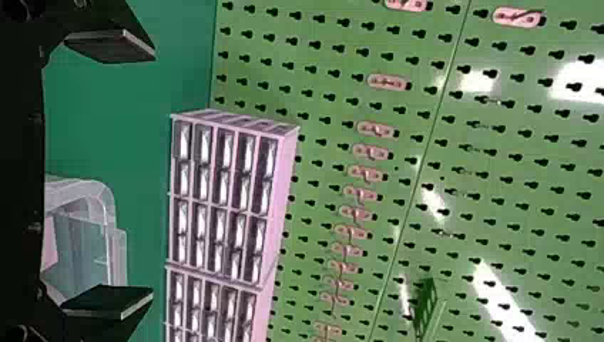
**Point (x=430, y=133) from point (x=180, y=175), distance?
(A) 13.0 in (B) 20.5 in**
B

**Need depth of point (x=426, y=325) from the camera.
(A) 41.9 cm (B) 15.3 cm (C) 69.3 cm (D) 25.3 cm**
C

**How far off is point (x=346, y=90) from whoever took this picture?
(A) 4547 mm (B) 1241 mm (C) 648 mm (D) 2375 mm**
C

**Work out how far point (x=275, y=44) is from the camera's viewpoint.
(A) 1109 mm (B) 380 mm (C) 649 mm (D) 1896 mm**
C

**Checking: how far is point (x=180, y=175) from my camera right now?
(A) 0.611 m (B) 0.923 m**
A

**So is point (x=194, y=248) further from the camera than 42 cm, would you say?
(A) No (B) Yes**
B

